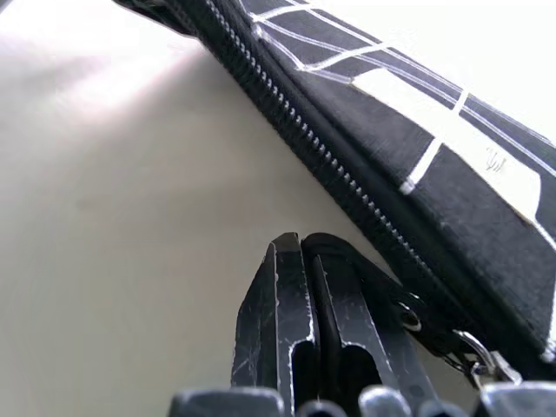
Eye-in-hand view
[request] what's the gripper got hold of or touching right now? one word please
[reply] strap
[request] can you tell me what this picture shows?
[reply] a close-up of a dark gripper at a black zippered case with white grid lines, lying on a plain greyish surface.
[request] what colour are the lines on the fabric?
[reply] white
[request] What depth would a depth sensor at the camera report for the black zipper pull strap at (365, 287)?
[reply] About 0.073 m from the camera.
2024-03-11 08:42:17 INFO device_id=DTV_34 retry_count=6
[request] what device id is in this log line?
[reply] the device id is DTV_34.
